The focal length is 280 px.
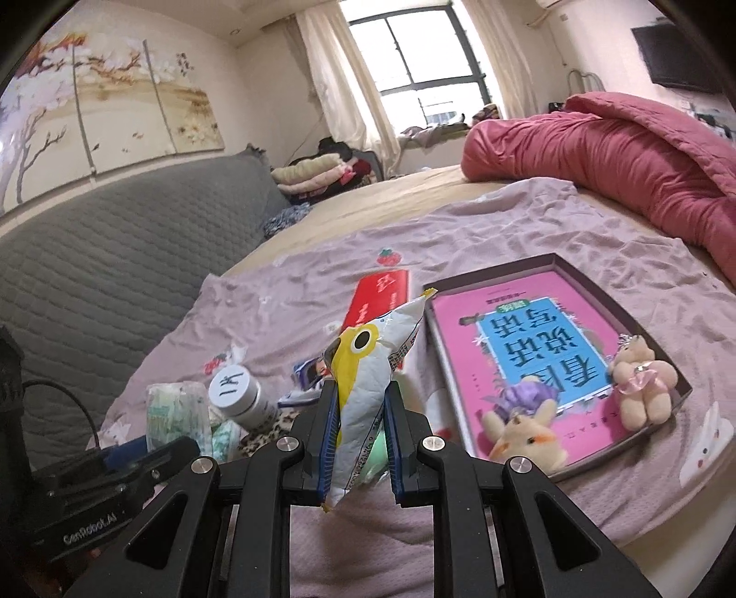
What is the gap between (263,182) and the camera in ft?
5.314

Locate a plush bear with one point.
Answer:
(644,382)

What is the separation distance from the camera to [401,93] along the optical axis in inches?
107.19

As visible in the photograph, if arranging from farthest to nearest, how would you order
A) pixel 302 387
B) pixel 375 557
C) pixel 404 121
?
pixel 404 121, pixel 302 387, pixel 375 557

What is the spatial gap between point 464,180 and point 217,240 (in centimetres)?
114.0

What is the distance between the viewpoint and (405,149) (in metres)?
2.559

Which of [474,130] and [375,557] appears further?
[474,130]

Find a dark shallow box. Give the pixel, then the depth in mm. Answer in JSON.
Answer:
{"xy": [595, 297], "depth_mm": 274}

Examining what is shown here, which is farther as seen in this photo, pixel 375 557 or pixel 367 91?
pixel 367 91

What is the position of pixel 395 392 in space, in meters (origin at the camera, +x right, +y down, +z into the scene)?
(0.013, 0.031, 0.110)

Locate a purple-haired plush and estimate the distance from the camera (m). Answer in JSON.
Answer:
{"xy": [529, 433], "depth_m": 0.163}

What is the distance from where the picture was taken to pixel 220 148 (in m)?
1.578

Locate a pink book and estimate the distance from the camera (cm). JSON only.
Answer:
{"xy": [520, 350], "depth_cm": 27.6}

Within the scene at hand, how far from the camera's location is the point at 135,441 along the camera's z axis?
13.8 centimetres

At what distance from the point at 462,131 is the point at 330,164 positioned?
1.660 metres

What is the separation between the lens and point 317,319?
0.489 metres

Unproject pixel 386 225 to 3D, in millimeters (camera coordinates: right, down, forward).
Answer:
(64, -252, 772)

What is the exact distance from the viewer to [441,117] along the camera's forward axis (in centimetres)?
289.0

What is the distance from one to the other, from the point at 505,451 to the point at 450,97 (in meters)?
3.972

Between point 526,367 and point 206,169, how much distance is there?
1533mm

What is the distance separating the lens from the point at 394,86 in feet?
8.774
